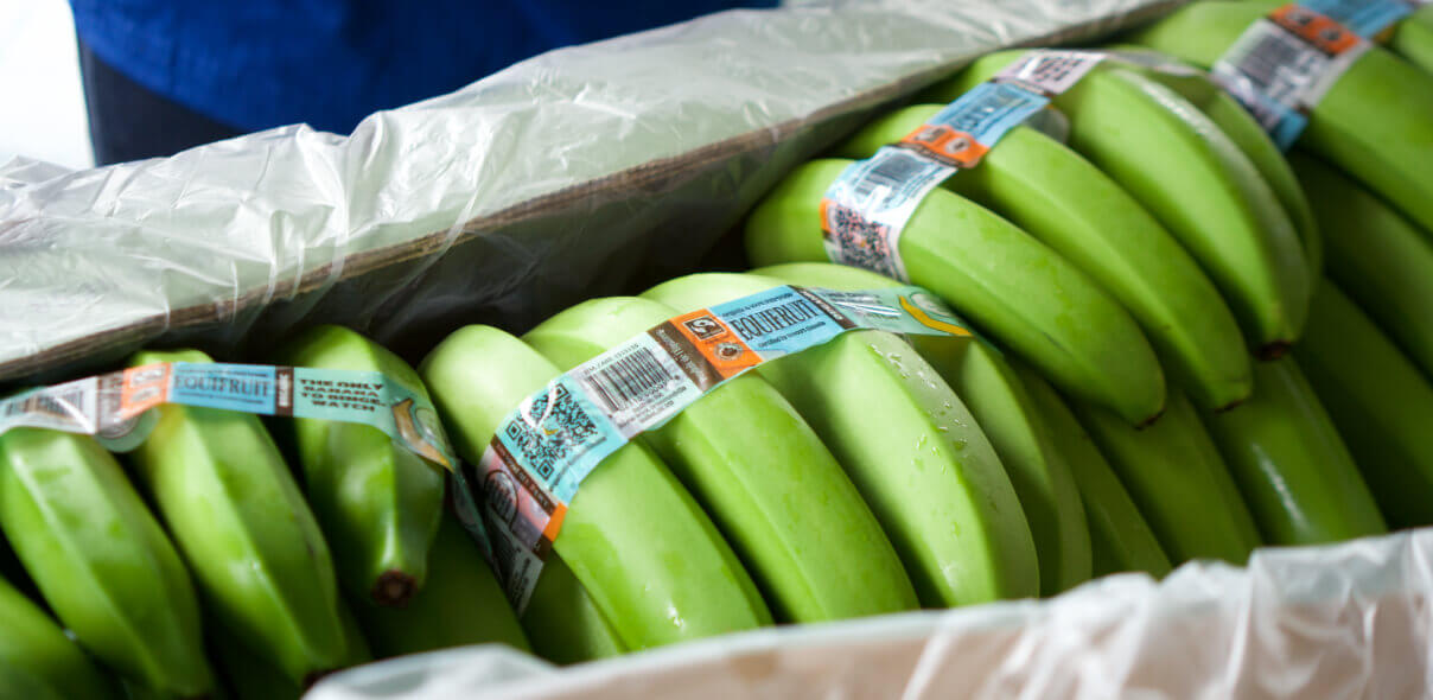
Compute the depth of the qr code at pixel (549, 431) in camera coordinates. -> That's 0.435 m.
Compute the depth of the green banana at pixel (989, 288) in camera coordinates. -> That's 0.527 m.
Compute the depth of the banana label band at pixel (648, 402) in camera coordinates. -> That's 0.443 m.
Compute the depth of the spot at (877, 223) in camera coordinates. -> That's 0.558 m.
